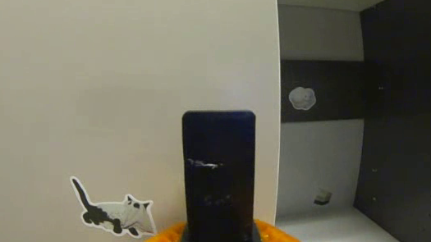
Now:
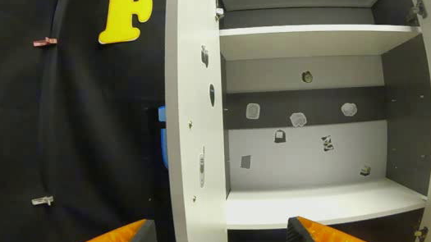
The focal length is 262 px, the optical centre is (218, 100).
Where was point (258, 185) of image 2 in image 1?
hidden
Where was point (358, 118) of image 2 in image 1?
[317, 114]
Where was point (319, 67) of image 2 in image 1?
hidden
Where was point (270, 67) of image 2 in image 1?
hidden
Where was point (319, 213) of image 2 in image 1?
out of view
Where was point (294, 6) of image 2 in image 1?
out of view
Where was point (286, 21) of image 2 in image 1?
out of view
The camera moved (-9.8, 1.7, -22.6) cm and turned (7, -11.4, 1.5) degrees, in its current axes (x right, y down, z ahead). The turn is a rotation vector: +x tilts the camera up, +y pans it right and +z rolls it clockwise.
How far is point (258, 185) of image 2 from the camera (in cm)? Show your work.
In image 1: hidden, so can't triangulate
Depth: about 68.5 cm
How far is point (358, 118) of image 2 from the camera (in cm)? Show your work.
In image 1: (317, 114)
Lens distortion: too large to triangulate
Depth: about 63.5 cm
